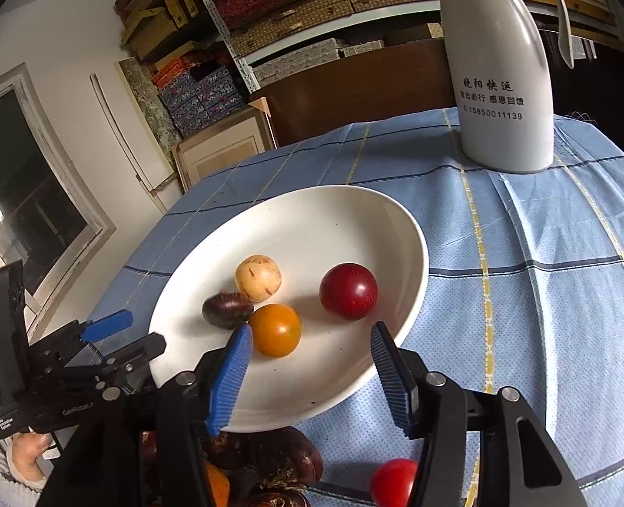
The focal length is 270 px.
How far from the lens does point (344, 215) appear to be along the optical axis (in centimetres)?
27.2

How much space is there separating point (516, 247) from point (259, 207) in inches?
10.89

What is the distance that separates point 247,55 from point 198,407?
129.8 centimetres

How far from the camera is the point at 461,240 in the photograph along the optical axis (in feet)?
0.686

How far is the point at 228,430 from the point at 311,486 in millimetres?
61

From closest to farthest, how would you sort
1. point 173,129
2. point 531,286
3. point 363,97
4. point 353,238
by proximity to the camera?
point 531,286 → point 353,238 → point 363,97 → point 173,129

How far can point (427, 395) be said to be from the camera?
0.221ft

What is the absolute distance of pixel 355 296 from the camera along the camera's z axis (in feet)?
0.558

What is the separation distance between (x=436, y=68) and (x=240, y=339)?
1.116m

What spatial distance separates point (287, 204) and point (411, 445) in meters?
0.267

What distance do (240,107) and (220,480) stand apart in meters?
1.370

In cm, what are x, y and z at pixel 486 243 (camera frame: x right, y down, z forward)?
(15.0, -1.0, 19.5)

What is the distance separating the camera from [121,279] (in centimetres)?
42.4

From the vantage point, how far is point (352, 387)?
0.119 meters

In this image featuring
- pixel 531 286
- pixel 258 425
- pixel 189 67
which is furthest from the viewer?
pixel 189 67

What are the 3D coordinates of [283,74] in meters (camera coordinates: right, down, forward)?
(-0.125, -0.799, 1.001)

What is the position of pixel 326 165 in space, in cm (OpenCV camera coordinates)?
(2.5, -14.6, 42.7)

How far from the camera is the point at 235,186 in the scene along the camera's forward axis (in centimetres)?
51.6

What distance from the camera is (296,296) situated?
0.227 meters

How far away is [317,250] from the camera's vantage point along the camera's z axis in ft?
0.859

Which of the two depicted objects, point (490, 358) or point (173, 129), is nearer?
point (490, 358)

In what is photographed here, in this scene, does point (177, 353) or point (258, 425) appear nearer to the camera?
point (258, 425)

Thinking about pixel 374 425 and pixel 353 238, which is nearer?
pixel 374 425
